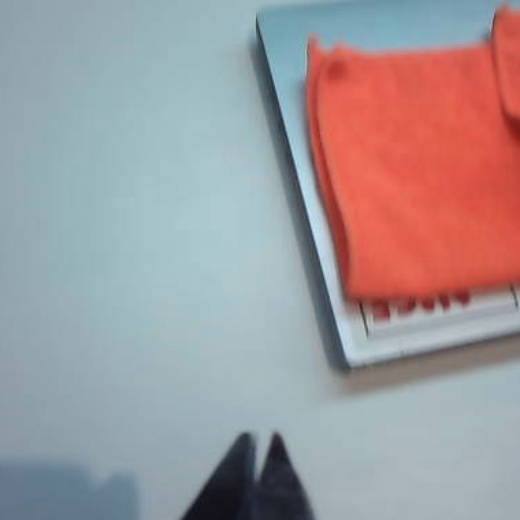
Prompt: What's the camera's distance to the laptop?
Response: About 39 centimeters.

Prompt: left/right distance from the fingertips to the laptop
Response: Right by 9 centimeters.

